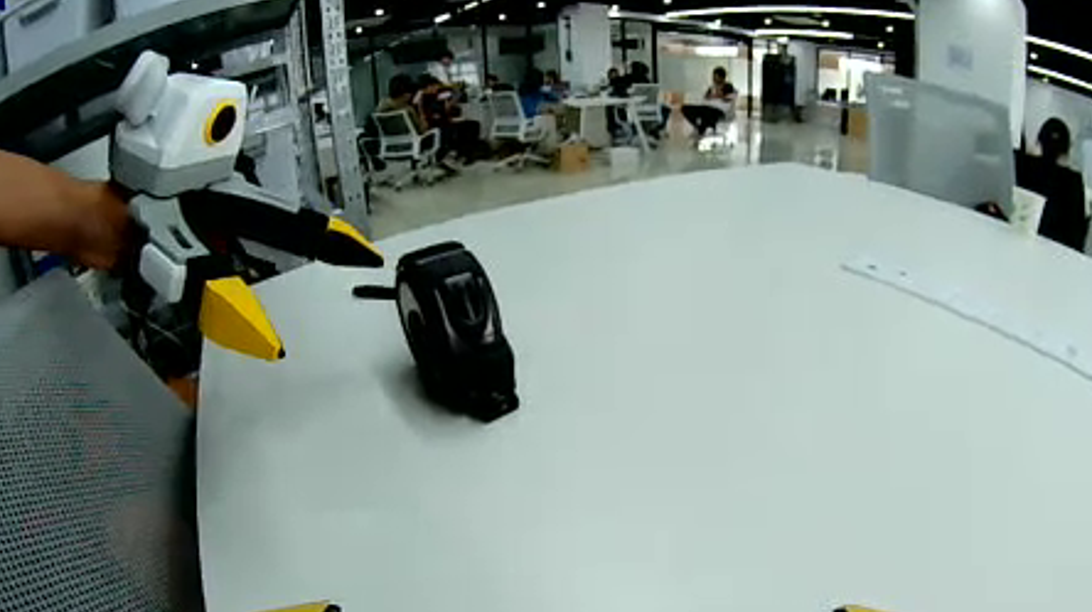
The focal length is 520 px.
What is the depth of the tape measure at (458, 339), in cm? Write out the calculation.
Actual span ≈ 11.0 cm
Opposite edges: (404, 258), (507, 412)
Span in pixels = sqrt((507 - 404)^2 + (412 - 258)^2) = 185 px
Distance = focal length * actual span / span in pixels = 520 * 11.0 / 185 = 30.9 cm
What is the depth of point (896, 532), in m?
0.200
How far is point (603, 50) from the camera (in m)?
5.030
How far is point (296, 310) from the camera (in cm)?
44.8
